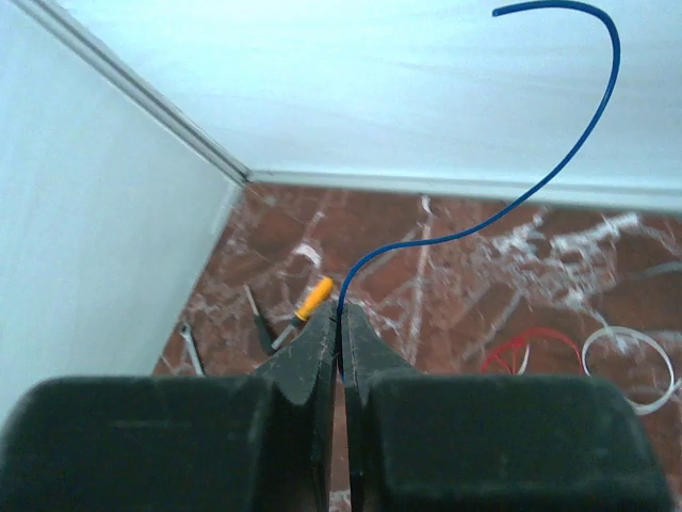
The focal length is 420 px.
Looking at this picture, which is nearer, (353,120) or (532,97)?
(532,97)

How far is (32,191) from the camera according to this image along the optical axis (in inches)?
24.08

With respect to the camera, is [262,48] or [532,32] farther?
[262,48]

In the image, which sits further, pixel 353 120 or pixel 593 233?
pixel 353 120

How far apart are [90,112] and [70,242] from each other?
20.8cm

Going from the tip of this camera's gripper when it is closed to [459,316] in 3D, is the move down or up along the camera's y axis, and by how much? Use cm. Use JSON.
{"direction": "down", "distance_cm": 5.1}

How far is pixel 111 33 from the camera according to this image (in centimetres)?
58.0

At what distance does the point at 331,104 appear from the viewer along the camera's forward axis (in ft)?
1.75

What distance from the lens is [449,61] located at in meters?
0.39

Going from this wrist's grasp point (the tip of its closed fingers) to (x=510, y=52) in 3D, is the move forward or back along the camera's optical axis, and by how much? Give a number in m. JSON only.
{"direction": "forward", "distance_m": 0.210}

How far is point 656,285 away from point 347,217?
40.6 cm

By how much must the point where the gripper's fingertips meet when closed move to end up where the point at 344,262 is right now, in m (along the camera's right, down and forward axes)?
(0.007, -0.012, 0.479)

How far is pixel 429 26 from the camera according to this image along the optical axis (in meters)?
0.36

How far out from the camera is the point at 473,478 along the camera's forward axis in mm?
29

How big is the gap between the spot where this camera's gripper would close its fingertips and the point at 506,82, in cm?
34.3

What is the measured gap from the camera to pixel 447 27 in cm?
35.8

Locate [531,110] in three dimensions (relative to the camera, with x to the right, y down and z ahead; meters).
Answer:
(0.187, -0.148, 0.414)

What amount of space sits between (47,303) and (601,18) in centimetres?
78.1

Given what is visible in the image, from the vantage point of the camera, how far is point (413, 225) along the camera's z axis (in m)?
0.59

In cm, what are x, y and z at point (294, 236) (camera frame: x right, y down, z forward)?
(-8.3, -3.8, 70.6)

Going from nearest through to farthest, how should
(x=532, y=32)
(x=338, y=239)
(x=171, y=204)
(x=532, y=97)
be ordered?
1. (x=532, y=32)
2. (x=532, y=97)
3. (x=338, y=239)
4. (x=171, y=204)

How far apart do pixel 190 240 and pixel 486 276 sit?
0.58 m

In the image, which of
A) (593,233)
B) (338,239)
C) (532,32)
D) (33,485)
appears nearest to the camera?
(33,485)

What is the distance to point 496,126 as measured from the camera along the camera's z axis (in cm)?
45.6

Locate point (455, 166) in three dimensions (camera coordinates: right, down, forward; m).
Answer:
(0.151, -0.125, 0.566)

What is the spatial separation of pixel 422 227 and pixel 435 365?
0.19 metres

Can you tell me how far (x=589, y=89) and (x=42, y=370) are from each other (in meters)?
0.82
